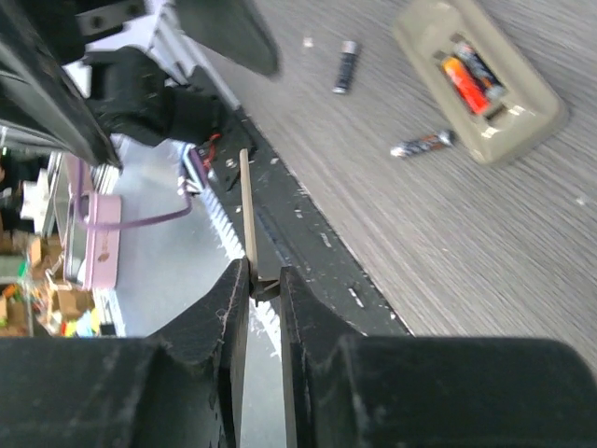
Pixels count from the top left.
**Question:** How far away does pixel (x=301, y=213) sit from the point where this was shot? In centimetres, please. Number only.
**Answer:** 37.2

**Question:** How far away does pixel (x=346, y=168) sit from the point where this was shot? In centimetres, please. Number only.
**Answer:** 33.5

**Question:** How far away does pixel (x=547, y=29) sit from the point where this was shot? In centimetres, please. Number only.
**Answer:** 23.1

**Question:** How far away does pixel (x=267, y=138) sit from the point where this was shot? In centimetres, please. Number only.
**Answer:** 41.9

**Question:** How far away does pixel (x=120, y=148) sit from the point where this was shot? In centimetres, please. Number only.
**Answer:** 77.5

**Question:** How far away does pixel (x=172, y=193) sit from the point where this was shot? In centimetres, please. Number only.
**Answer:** 58.5

